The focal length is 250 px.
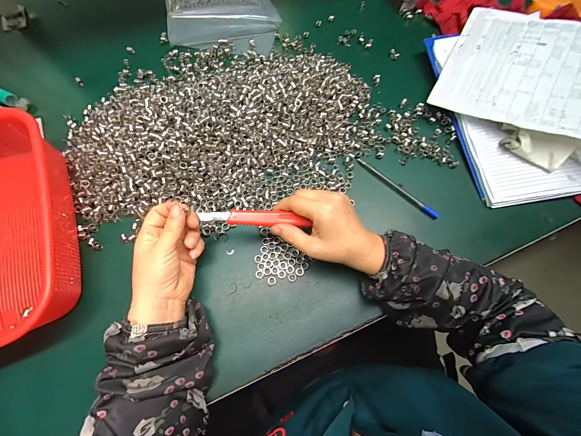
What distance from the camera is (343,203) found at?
264 millimetres

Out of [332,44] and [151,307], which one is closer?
[151,307]

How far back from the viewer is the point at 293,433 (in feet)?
0.766

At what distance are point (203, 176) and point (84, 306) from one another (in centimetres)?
23.0

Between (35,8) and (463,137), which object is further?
(35,8)

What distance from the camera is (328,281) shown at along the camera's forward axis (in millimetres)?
326

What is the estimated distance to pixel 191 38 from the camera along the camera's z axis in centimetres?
46.7

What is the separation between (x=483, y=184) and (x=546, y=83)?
0.183 metres

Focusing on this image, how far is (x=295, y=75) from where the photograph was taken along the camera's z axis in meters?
0.399

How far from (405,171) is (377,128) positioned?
0.086m

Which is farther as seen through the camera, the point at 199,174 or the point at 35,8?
the point at 35,8

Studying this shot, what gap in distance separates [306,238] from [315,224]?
20 mm

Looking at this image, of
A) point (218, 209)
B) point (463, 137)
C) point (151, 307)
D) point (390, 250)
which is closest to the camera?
point (151, 307)

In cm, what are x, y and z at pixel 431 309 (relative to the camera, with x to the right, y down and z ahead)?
(15.8, 10.2, 27.4)

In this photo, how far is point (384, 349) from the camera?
0.495 metres

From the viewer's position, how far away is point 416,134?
0.405 meters

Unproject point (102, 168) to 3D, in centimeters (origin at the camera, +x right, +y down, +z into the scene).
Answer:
(-26.4, -7.0, 34.5)

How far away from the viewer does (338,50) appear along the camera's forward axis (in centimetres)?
48.8

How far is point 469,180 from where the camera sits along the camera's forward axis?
15.00 inches

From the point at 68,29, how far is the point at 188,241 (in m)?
0.609

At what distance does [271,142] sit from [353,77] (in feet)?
0.652

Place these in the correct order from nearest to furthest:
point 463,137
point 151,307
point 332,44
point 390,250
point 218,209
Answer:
point 151,307 < point 390,250 < point 218,209 < point 463,137 < point 332,44

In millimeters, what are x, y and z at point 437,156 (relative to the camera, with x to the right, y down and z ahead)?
(233, -98, 389)
